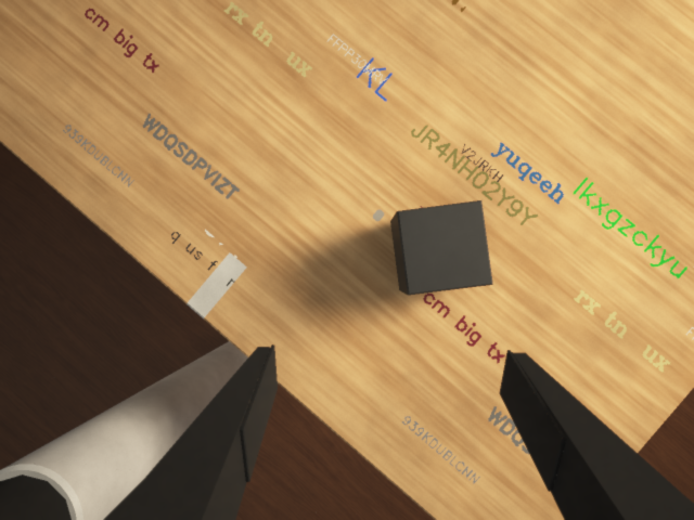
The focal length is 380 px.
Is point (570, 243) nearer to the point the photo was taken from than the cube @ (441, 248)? No.
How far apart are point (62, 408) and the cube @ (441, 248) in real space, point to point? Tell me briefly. I'd say 138.7 cm.
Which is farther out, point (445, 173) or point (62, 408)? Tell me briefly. Point (62, 408), it's more distant.
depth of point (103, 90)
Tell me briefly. Estimated at 31.3 cm.
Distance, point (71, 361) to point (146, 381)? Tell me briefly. Best guess: 24.4 cm.
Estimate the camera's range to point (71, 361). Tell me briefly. It's about 117.0 cm away.
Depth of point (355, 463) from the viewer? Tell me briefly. 113.4 cm, roughly.
